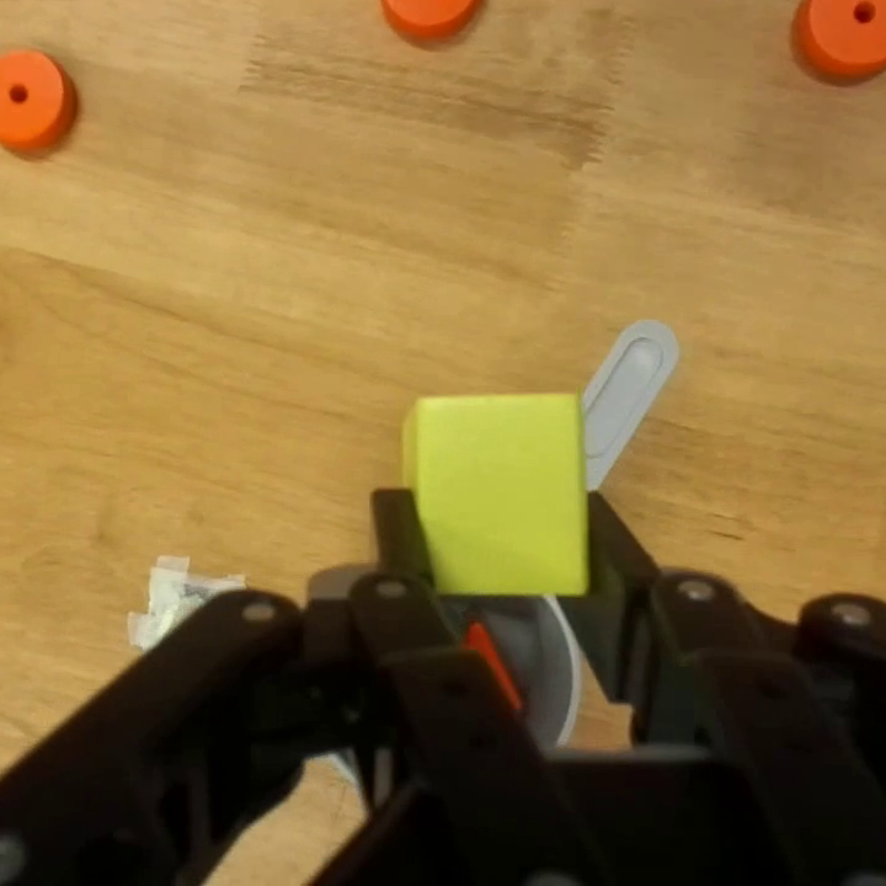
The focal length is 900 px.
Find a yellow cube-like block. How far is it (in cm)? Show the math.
Pixel: (492, 447)
Opposite edges: (492, 396), (497, 593)
Size in the image = √((497 - 492)² + (593 - 396)²) = 197 px
Real size ≈ 3.4 cm
Depth = focal length × real size / size in the image = 900 × 3.4 / 197 = 15.5 cm
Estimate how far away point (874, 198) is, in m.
0.32
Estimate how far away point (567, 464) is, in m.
0.15
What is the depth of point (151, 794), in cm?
9.1
